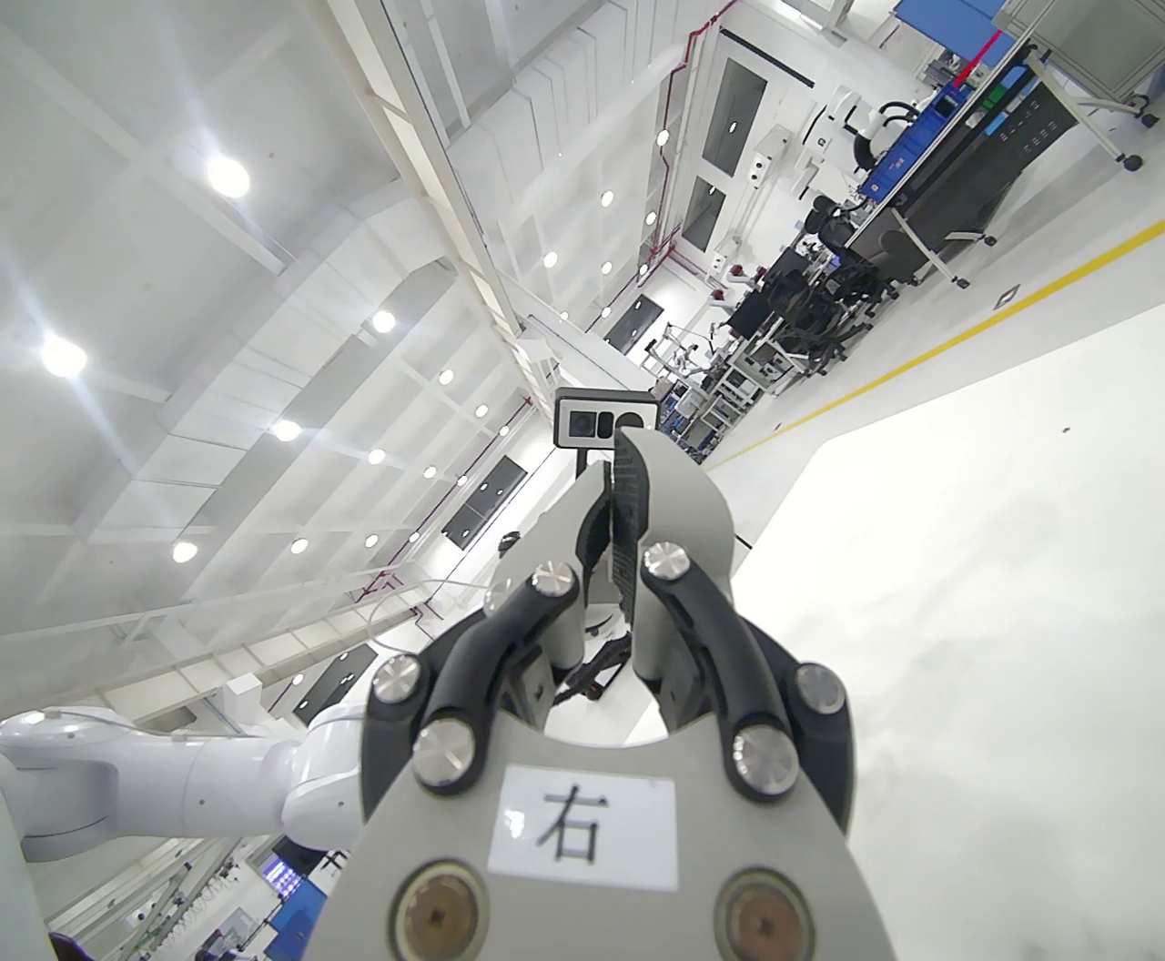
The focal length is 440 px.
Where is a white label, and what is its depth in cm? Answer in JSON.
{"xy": [564, 825], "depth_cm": 5.2}
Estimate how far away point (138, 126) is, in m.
2.07
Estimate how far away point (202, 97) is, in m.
2.21
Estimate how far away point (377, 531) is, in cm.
638.1
